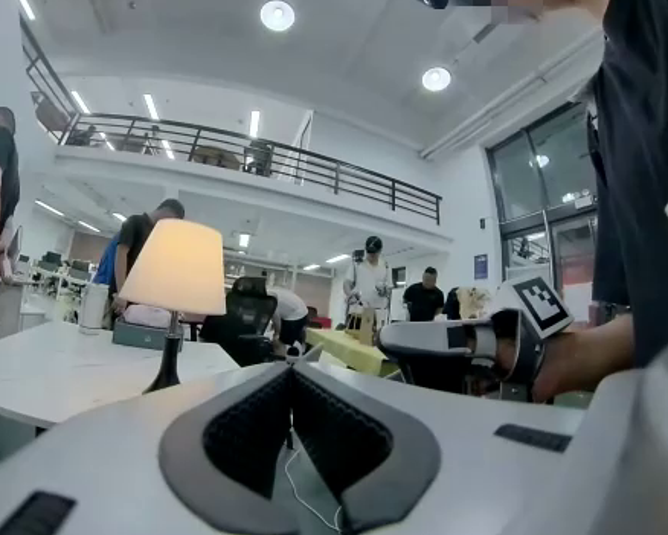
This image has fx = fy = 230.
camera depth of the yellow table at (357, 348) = 5.0 ft.
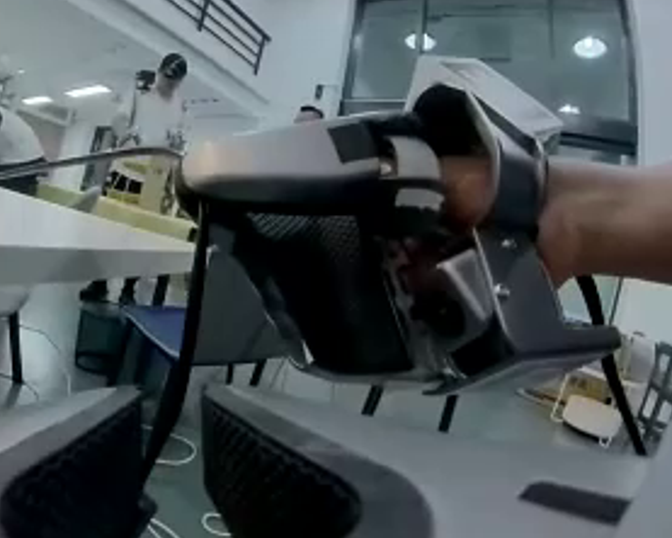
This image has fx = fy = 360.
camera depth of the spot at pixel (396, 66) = 14.8 ft.
